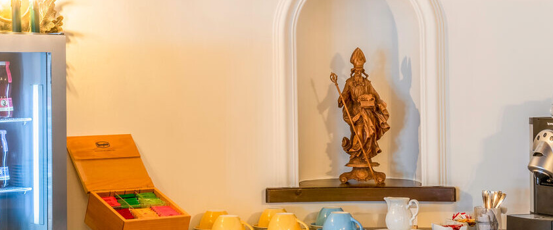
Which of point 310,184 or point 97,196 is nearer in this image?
point 97,196

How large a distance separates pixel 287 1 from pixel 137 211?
1080 mm

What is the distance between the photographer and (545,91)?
3697 mm

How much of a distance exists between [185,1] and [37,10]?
649 mm

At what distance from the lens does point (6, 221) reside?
2868 millimetres

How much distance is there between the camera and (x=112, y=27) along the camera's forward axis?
3.57m

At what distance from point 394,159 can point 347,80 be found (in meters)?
0.42

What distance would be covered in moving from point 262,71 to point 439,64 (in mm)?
705

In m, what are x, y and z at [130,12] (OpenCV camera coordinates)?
(-0.56, -0.39, 3.61)

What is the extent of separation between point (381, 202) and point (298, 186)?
1.12ft

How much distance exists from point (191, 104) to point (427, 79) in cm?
95

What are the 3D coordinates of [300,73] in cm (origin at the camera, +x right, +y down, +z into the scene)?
(10, -18, 406)

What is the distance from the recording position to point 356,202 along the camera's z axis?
3.84 meters

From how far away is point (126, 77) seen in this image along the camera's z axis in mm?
3603

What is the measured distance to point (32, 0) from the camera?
10.9ft

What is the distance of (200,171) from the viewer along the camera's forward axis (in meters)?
3.74

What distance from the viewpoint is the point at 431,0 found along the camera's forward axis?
3.82 meters

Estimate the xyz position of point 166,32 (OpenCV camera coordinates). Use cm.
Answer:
(-43, -32, 368)

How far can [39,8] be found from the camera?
10.8ft
